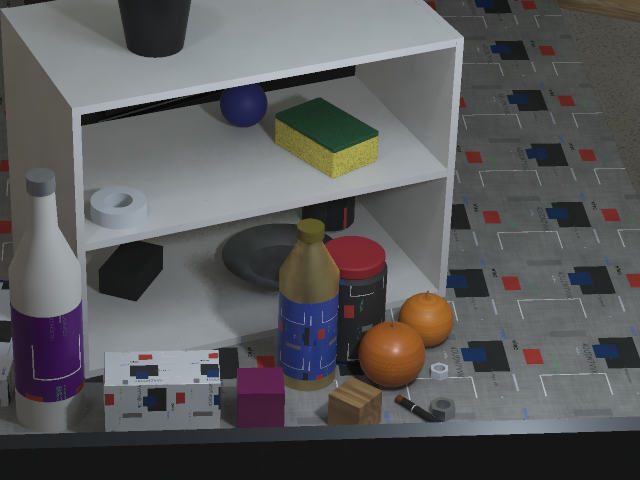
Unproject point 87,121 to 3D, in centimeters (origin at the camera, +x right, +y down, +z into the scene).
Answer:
(-29.4, -15.0, 269.9)

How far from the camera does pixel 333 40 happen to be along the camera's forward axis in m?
2.37

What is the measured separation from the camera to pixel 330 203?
2639mm

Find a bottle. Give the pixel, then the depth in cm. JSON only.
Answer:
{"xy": [46, 316], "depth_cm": 224.0}

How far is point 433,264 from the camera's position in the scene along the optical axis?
2561 millimetres

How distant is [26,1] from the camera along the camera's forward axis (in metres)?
2.75

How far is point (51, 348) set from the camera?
226.2cm

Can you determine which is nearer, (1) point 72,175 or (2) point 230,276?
(1) point 72,175

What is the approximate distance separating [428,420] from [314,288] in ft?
0.64

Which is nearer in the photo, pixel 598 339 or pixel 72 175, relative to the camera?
pixel 72 175

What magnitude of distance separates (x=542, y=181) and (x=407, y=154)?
0.36 m

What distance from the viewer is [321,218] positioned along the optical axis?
265.2cm

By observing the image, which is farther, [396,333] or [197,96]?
[197,96]

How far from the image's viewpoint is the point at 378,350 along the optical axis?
2.37 meters

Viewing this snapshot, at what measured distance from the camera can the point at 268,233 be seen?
2640 millimetres

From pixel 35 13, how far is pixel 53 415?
458 mm

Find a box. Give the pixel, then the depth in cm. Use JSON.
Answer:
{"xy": [161, 390], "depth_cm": 227.4}

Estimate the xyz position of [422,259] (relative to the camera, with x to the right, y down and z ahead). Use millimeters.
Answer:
(124, 24, 2588)

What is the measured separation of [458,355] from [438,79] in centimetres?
31.9
